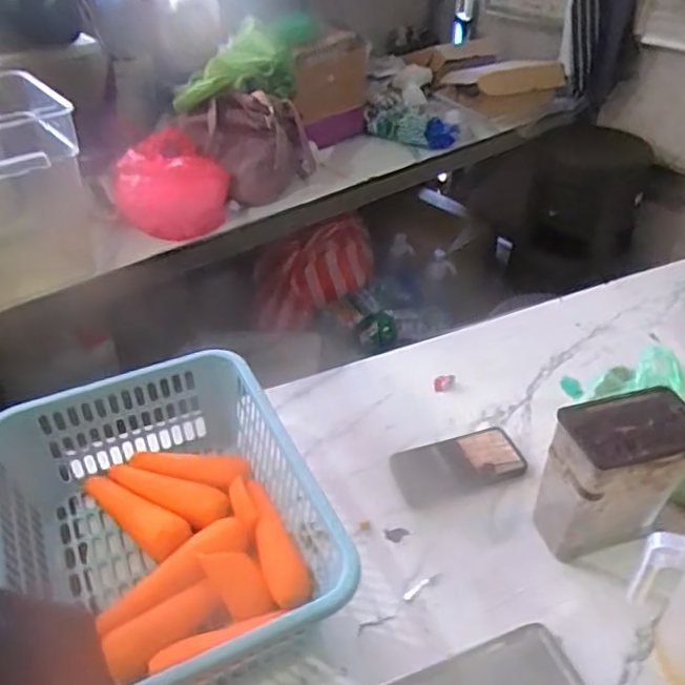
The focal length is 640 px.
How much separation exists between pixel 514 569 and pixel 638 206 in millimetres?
1815

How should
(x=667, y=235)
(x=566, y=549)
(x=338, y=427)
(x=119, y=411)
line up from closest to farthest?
(x=566, y=549) → (x=119, y=411) → (x=338, y=427) → (x=667, y=235)

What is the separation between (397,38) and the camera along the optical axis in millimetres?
2315

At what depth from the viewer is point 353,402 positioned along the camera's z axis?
0.92m

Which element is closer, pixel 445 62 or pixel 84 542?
pixel 84 542

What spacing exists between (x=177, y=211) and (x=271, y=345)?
78.1 centimetres

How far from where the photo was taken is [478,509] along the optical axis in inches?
30.70

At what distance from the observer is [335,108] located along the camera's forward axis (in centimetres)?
159.0

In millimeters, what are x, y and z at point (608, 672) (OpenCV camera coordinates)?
(262, 325, 627)

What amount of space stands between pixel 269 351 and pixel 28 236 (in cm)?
85.9

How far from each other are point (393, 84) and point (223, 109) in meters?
0.76

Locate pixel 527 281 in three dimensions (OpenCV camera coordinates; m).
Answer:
(0.711, -0.236, 2.444)

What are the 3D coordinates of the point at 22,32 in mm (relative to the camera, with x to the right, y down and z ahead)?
(-674, -654, 1342)

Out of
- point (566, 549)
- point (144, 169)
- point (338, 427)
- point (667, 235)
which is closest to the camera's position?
point (566, 549)

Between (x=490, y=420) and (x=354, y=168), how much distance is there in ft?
3.05

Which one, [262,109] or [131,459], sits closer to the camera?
[131,459]

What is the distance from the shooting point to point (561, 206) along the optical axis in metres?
2.26

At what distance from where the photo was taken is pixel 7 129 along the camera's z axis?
3.448ft

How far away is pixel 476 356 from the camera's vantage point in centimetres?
101.1

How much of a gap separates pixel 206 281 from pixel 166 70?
0.65m

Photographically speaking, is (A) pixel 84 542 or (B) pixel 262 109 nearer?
(A) pixel 84 542

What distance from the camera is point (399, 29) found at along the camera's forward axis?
91.42 inches

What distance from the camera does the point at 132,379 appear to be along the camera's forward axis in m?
0.78
